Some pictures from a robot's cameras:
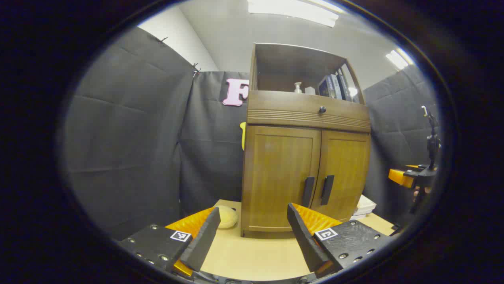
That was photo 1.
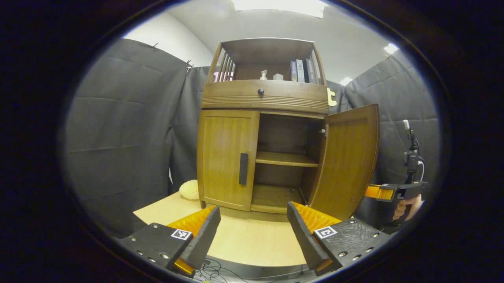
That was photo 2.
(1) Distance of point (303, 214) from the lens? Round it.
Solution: It's roughly 10 centimetres from the lens.
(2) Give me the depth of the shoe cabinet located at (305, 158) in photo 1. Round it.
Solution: 42 centimetres from the camera.
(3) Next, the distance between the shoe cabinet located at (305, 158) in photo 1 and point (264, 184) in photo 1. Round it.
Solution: It's about 18 centimetres.
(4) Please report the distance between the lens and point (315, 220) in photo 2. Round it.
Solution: Roughly 9 centimetres.
